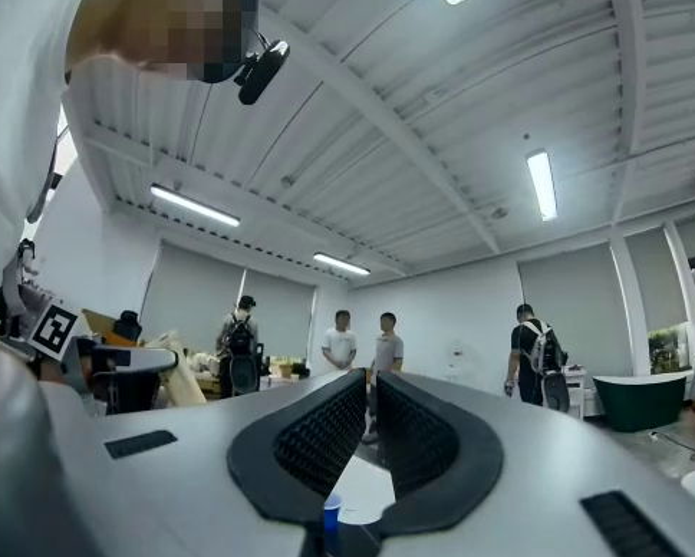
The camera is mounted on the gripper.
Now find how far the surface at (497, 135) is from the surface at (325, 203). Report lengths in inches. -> About 80.6in, straight-line.
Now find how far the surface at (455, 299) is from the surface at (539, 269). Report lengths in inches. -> About 59.2in, straight-line.
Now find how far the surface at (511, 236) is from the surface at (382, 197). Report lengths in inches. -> About 87.7in, straight-line.
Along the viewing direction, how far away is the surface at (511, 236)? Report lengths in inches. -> Around 110.5in.
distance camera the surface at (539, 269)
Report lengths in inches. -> About 103.8in from the camera.
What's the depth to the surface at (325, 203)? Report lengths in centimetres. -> 265.9cm.
